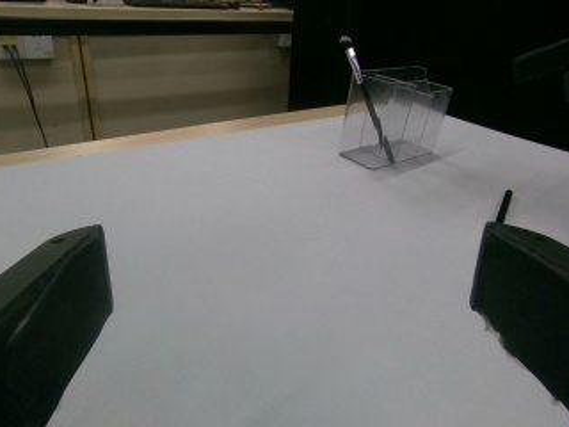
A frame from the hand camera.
From the camera's point of view, is point (207, 100) more than 80 centimetres away? (yes/no)

yes

Is point (153, 264) more in the foreground than point (349, 132)? (yes/no)

yes

Point (313, 342) closer than point (310, 32)? (yes/no)

yes

Could you estimate how far point (333, 354) is from the camera? (in cm)

22

Quick one: depth of point (184, 296)? (in cm)

25

